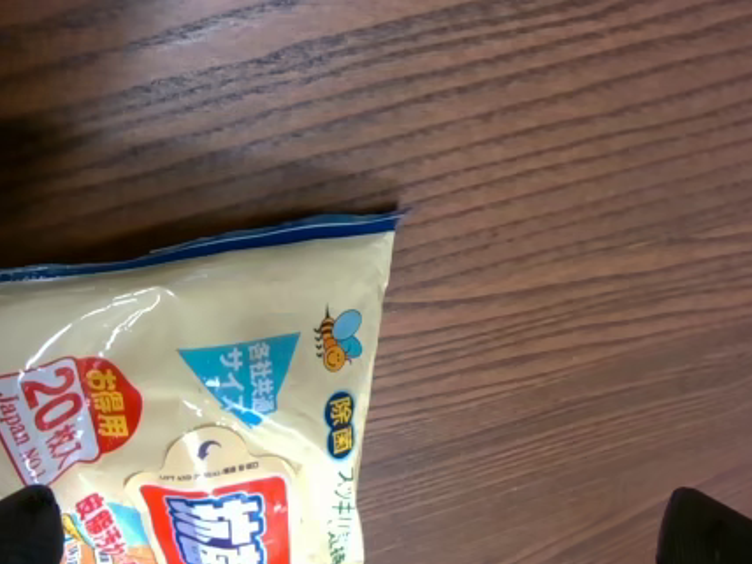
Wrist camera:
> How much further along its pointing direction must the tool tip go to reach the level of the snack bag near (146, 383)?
about 2.0 inches
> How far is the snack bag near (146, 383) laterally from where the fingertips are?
left: 2.0 inches
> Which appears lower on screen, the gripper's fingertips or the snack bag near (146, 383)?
the gripper's fingertips
